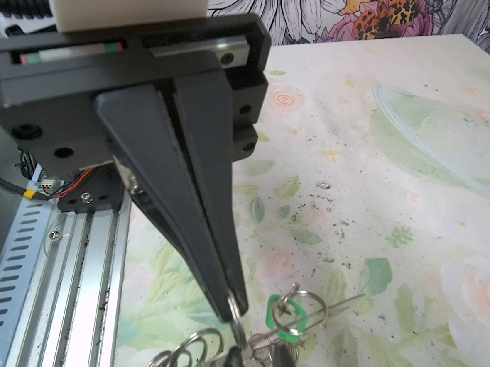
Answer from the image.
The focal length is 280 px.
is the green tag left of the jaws No
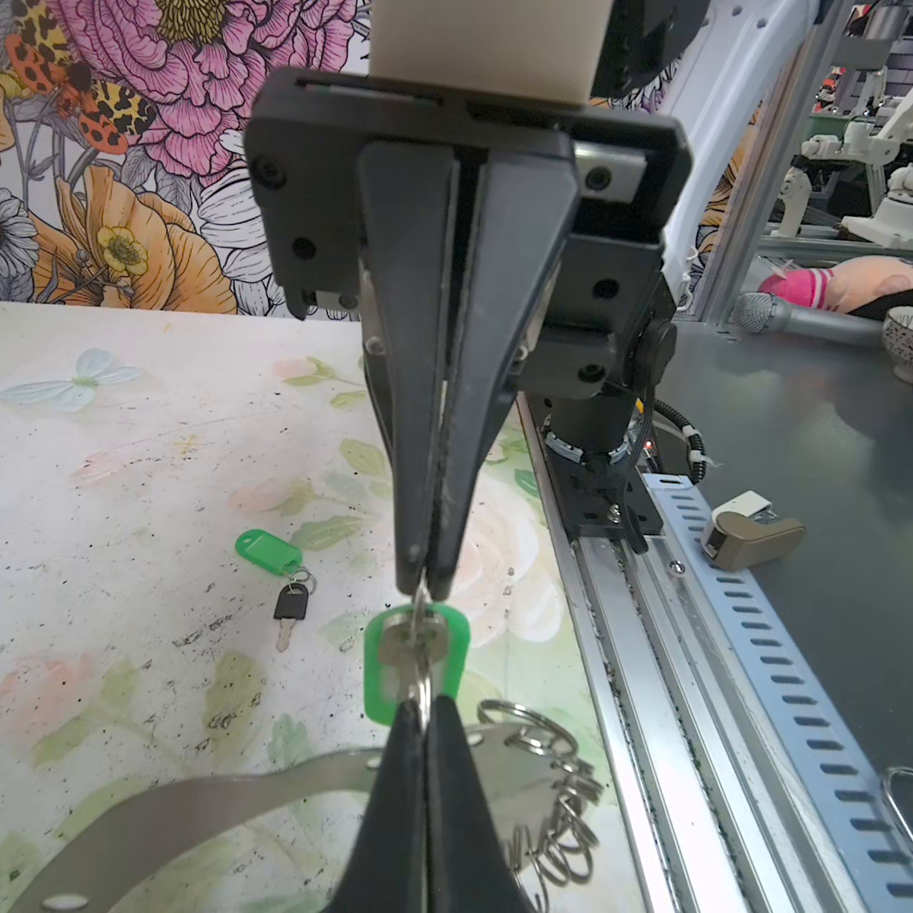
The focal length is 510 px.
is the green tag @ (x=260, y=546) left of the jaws Yes
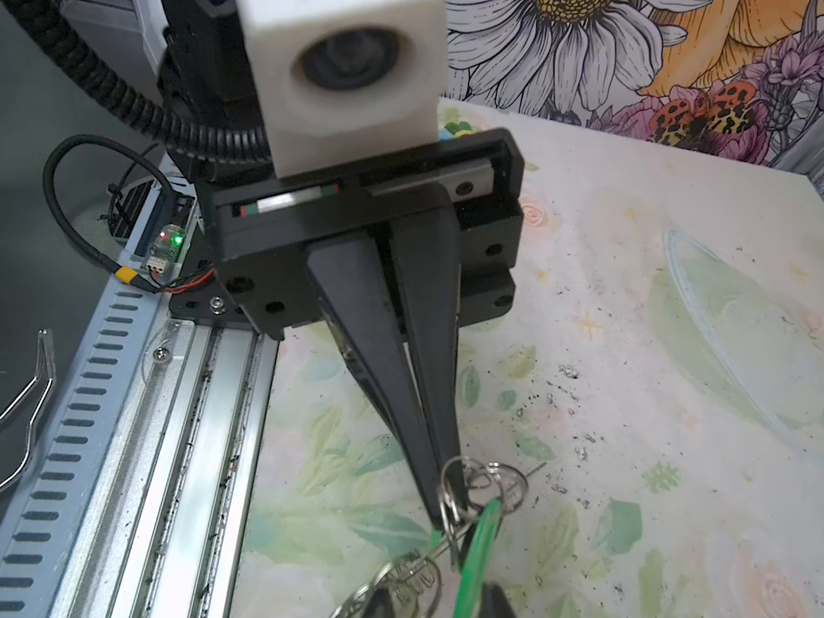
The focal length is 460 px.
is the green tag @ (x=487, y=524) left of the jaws No
